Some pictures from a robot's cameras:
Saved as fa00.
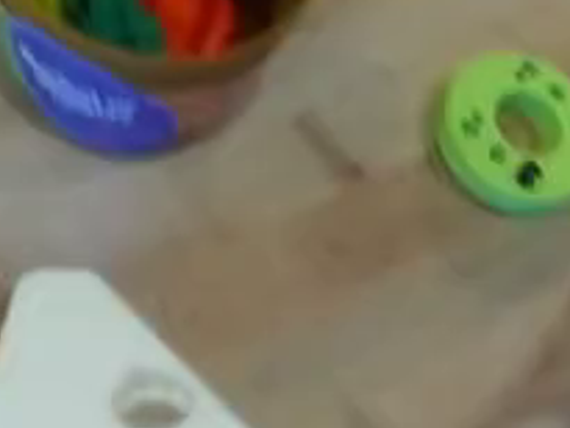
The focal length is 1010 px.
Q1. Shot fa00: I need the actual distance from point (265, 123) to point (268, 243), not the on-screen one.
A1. roughly 6.4cm

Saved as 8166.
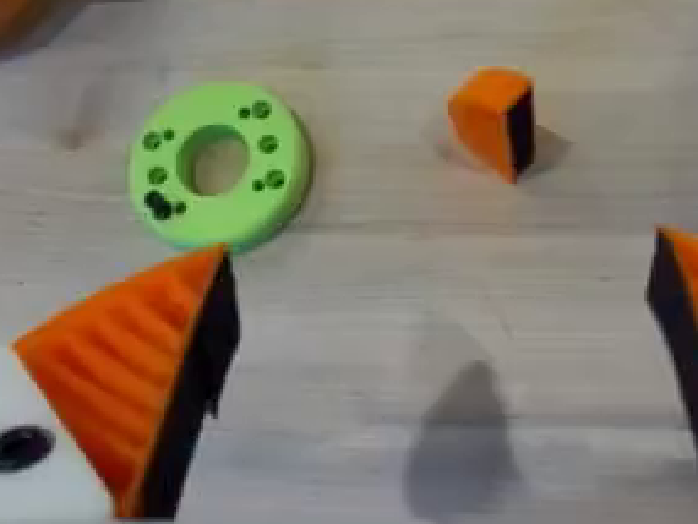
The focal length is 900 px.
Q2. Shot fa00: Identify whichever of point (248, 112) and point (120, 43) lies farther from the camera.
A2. point (248, 112)

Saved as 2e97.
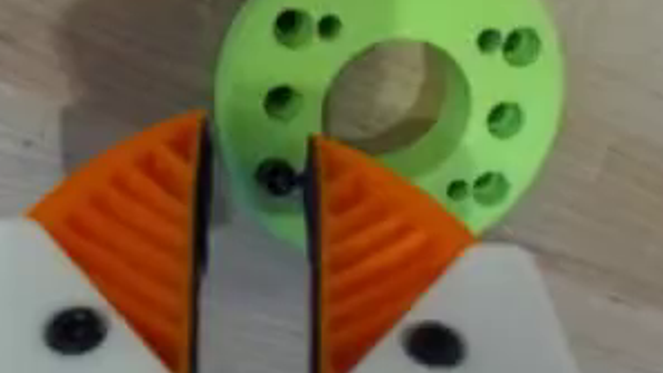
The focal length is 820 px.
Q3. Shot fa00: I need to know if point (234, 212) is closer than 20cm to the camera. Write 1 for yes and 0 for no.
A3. 0

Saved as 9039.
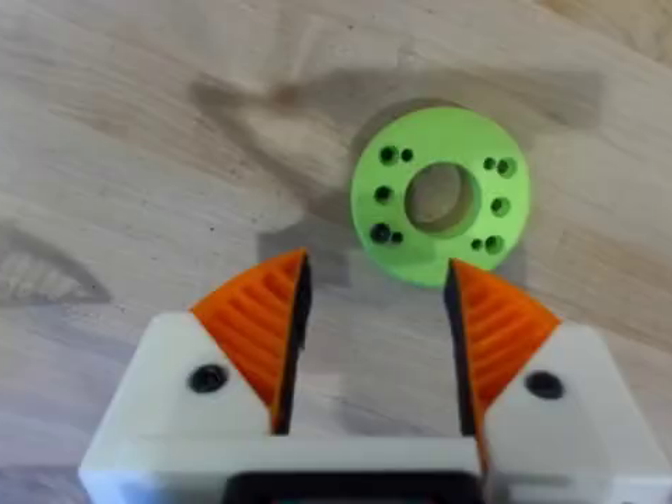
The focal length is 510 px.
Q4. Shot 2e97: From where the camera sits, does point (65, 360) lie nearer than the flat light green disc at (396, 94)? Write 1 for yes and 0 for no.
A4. 1

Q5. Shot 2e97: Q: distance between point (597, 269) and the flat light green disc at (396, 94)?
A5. roughly 9.0cm

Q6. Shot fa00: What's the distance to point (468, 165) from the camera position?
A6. roughly 50.1cm

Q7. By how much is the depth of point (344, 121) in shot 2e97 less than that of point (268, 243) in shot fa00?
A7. 24.6cm

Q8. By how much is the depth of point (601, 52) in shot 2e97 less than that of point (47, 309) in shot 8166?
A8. 23.5cm

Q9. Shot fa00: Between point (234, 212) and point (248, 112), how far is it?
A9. roughly 5.5cm

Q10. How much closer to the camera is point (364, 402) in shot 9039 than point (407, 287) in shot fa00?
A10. 19.0cm

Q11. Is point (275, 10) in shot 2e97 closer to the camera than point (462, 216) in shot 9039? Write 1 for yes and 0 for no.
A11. 1

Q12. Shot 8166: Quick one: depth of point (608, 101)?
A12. roughly 43.5cm

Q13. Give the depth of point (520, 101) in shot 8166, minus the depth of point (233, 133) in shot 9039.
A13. 9.5cm

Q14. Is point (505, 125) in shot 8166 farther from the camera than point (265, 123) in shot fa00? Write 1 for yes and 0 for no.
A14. 0

